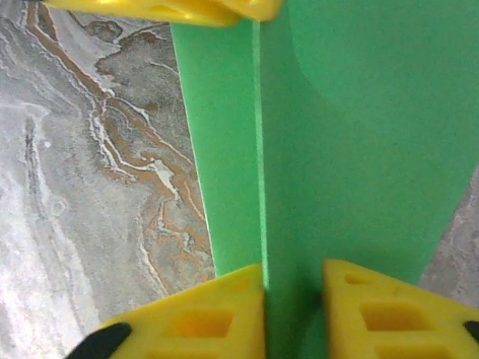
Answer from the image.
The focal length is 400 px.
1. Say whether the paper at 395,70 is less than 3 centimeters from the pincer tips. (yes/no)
No
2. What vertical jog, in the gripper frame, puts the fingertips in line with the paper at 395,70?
Up: 4.1 centimeters
